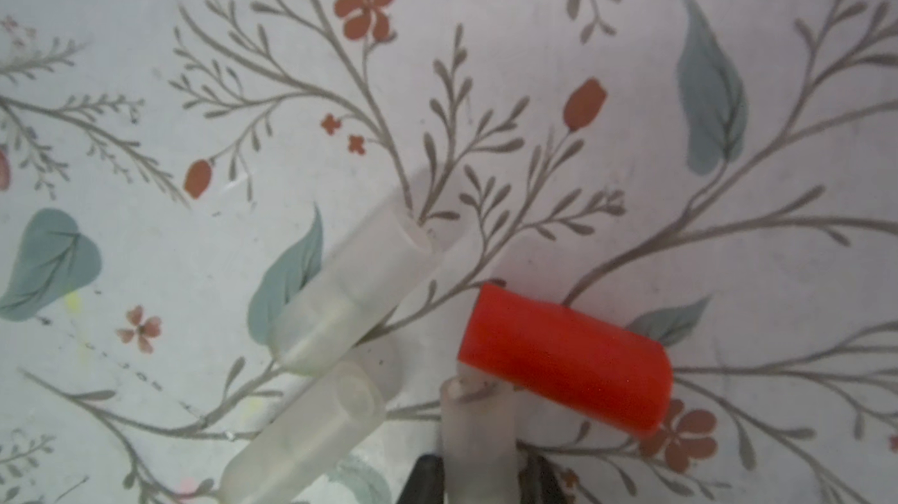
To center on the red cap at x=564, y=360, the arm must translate right.
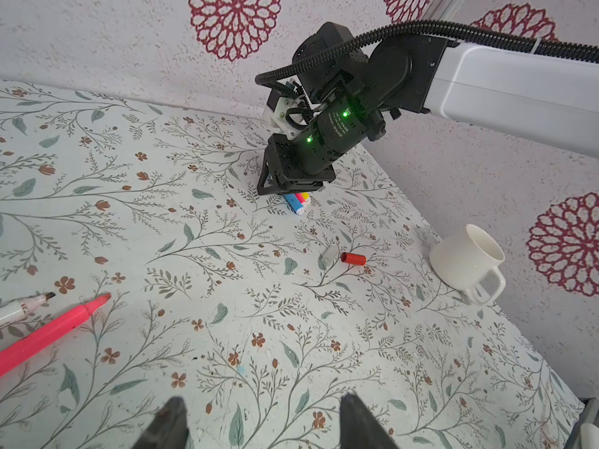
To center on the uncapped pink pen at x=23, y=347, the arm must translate left.
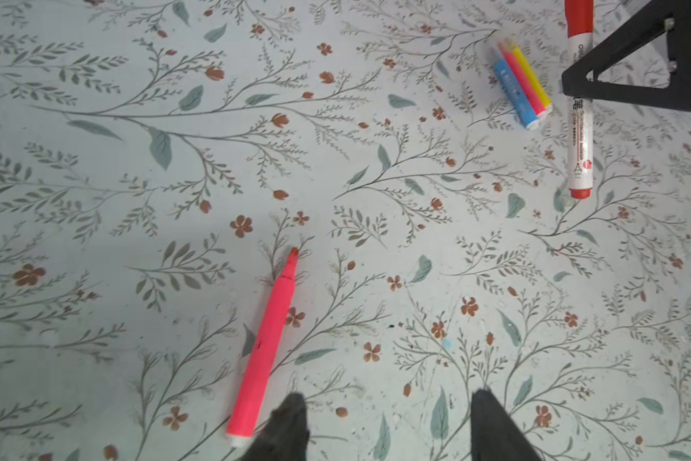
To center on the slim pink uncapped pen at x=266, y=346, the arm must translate left.
